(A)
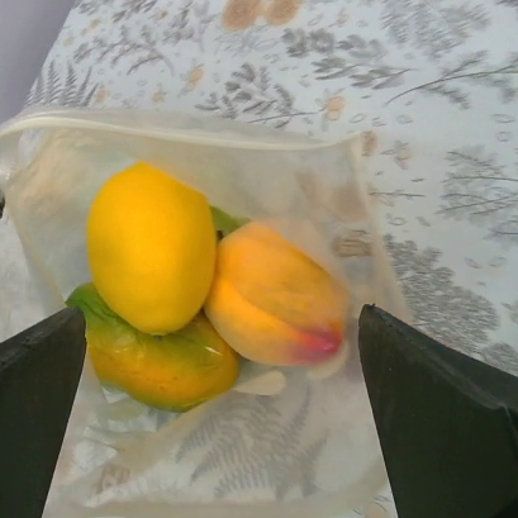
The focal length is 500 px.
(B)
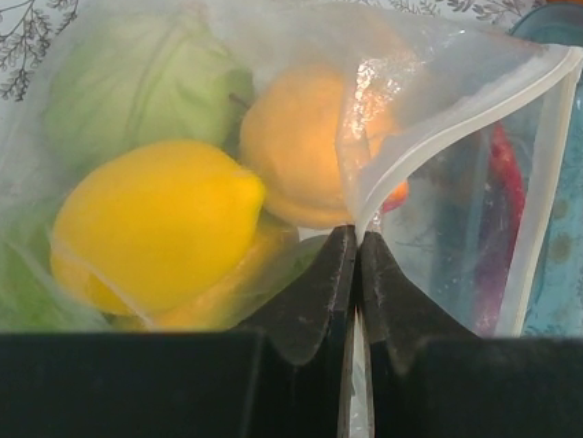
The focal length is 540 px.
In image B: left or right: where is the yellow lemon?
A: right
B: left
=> B: left
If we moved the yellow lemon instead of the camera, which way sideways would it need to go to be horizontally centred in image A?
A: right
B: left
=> A: right
